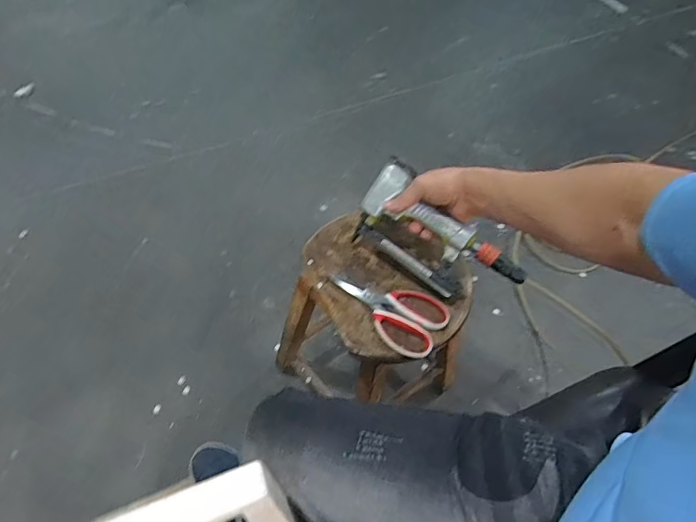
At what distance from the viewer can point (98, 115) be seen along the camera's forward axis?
4.721 ft

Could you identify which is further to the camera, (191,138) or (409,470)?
(191,138)

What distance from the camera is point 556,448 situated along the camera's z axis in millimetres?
447

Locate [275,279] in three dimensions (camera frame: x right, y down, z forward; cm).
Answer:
(-19.3, 5.1, 118.5)

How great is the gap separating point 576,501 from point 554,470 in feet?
0.13

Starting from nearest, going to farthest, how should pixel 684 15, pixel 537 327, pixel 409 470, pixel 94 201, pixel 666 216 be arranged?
pixel 666 216 → pixel 409 470 → pixel 537 327 → pixel 94 201 → pixel 684 15

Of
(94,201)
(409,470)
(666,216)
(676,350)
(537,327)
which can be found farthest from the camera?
(94,201)

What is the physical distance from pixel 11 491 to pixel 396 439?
34.72 inches

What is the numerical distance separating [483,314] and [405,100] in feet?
2.27

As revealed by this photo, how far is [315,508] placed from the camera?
0.46 metres

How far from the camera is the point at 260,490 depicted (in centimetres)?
36.3

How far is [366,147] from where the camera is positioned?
1421 millimetres

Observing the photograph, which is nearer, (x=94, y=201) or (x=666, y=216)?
(x=666, y=216)

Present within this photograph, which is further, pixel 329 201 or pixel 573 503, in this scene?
pixel 329 201

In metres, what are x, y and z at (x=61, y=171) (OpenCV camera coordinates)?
(-0.938, -0.292, 1.453)

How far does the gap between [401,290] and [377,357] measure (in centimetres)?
11.5

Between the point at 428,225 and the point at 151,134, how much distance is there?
1140 millimetres

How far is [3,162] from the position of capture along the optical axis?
135.1 cm

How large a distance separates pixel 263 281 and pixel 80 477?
595mm

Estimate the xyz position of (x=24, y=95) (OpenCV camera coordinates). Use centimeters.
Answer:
(-114.7, -58.1, 157.9)

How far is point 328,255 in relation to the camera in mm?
726

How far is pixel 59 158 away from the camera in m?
1.45

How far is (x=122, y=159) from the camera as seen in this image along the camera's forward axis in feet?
4.80
